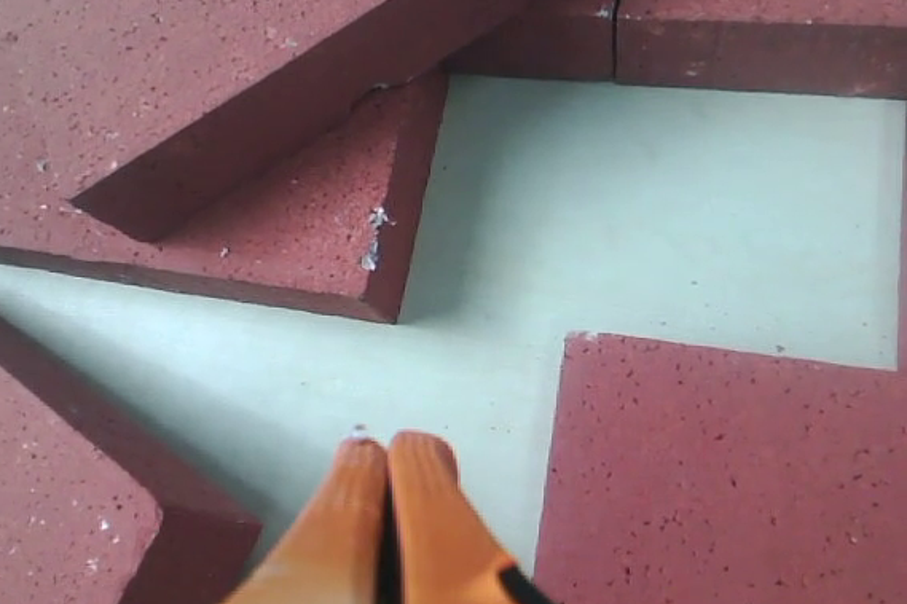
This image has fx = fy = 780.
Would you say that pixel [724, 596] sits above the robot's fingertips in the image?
No.

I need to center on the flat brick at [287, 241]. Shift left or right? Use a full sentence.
To bring the tool in line with the flat brick at [287, 241], nudge it left.

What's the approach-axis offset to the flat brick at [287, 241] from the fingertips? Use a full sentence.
The forward offset of the flat brick at [287, 241] from the gripper's fingertips along the approach axis is 8 inches.

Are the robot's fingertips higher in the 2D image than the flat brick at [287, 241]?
No.

